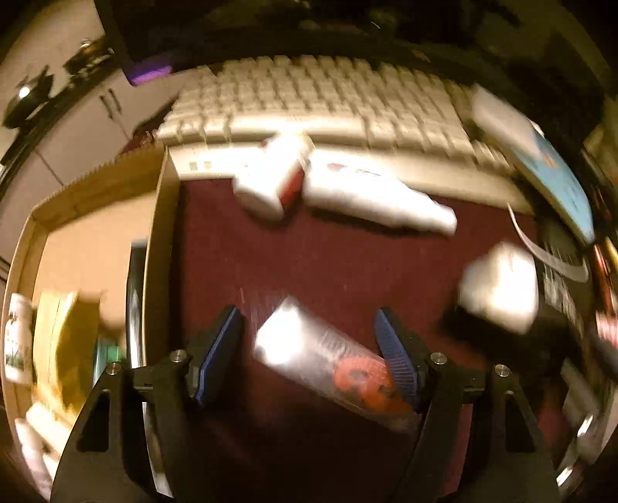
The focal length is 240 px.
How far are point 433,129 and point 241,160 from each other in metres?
0.161

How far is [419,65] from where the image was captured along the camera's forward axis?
0.179 m

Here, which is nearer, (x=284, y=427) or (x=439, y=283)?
(x=284, y=427)

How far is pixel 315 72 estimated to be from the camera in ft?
0.601

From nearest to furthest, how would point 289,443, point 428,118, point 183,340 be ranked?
point 289,443, point 183,340, point 428,118

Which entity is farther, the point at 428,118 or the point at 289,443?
the point at 428,118

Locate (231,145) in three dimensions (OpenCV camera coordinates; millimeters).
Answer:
(-62, -89, 176)

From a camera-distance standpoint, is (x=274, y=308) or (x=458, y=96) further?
(x=458, y=96)

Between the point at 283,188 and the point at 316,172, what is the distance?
2.2 centimetres

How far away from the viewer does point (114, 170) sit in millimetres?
136

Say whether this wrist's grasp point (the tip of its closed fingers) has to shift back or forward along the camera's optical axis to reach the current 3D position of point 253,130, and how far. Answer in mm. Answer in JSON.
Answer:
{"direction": "forward", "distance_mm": 31}

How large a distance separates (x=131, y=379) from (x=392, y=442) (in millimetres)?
125

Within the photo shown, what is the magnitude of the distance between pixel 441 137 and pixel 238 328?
202 mm

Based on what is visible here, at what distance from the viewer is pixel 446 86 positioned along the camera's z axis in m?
0.183

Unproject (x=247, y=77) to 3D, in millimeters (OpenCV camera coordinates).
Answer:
(-58, -174, 185)

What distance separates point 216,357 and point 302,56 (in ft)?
0.900

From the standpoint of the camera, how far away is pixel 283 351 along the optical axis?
0.373 feet

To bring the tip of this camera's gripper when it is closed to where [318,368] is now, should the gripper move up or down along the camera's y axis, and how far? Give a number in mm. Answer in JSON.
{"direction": "down", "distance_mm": 23}

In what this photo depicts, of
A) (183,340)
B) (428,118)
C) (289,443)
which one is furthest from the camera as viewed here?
(428,118)

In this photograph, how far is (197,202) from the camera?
0.519ft

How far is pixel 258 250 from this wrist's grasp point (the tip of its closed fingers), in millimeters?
47

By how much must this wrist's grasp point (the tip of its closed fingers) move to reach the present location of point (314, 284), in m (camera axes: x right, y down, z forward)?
(0.005, -0.017, 0.000)

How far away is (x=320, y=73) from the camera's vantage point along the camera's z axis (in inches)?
7.18

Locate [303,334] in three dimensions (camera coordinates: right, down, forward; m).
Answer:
(-0.001, 0.042, 0.118)

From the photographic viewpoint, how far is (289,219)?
150 millimetres

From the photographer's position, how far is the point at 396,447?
0.285 ft

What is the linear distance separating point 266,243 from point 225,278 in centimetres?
3.3
